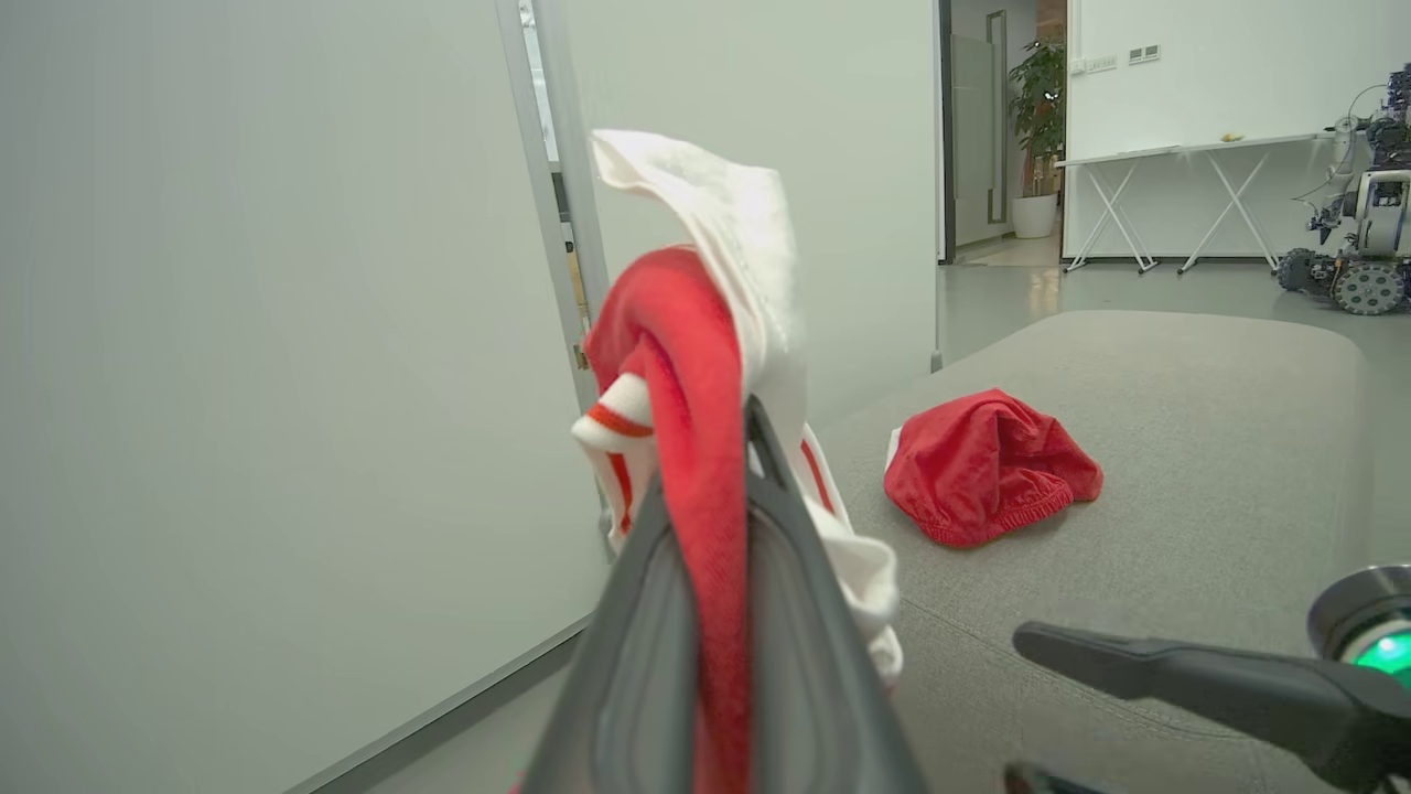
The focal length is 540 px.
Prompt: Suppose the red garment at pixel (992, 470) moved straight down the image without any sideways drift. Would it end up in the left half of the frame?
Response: no

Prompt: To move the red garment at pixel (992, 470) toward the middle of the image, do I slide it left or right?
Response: left

